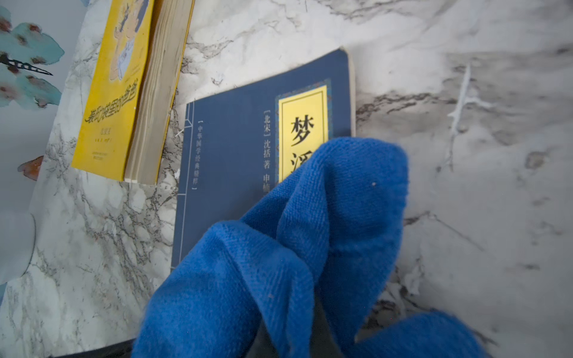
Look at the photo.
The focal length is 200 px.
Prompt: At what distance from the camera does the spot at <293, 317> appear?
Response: roughly 0.063 m

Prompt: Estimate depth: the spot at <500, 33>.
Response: roughly 0.089 m

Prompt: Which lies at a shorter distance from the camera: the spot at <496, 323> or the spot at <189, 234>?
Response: the spot at <496, 323>

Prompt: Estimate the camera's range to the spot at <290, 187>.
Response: roughly 0.098 m

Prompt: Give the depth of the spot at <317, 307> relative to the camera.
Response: roughly 0.075 m

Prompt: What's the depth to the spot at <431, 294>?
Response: roughly 0.087 m

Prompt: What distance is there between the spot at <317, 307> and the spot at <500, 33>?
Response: roughly 0.135 m

